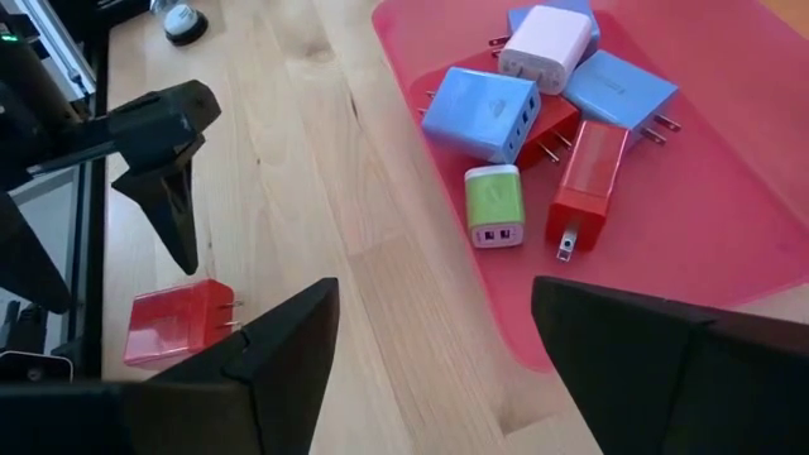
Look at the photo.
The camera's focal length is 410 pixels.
<question>How distant is the red tray located at (703, 242) from the gripper fingertips? A rough figure will do.</question>
<answer>around 8 in</answer>
